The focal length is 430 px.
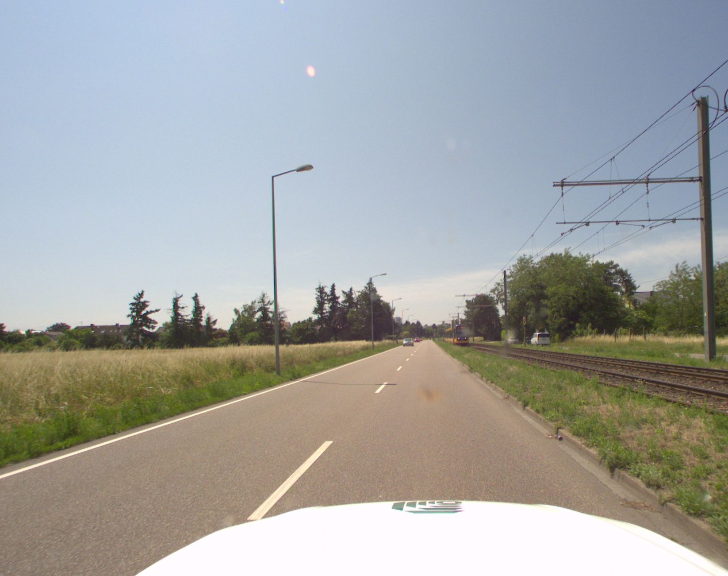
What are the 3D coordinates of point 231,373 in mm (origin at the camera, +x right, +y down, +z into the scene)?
(-4793, 3187, 16494)

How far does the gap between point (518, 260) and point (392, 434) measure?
75914mm

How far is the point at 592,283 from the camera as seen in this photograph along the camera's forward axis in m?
52.5

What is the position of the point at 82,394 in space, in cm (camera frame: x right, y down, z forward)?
(-589, 227, 979)

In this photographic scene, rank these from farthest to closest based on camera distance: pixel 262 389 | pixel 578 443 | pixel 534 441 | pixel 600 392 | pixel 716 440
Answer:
pixel 262 389
pixel 600 392
pixel 534 441
pixel 578 443
pixel 716 440

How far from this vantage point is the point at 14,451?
6.35 metres

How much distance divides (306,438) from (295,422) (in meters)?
1.61

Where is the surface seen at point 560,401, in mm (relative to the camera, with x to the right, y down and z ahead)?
(3595, 2035, 7259)

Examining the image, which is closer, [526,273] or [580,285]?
[580,285]

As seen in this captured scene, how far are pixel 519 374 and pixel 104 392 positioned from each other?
1096 cm

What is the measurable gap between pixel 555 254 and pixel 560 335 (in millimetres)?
11403

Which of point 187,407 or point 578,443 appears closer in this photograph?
point 578,443

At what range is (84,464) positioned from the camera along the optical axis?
5.76 meters

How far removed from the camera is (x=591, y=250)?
5436 centimetres

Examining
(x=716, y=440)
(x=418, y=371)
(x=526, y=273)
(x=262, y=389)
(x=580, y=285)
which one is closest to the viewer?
(x=716, y=440)

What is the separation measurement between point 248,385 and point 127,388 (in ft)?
13.4

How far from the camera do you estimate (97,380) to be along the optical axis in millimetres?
10750

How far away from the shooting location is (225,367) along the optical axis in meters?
16.7

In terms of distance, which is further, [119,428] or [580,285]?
[580,285]

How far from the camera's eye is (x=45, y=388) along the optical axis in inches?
373

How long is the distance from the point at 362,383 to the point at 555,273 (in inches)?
1981

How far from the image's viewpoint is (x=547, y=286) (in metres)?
59.5

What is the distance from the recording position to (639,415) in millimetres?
5530
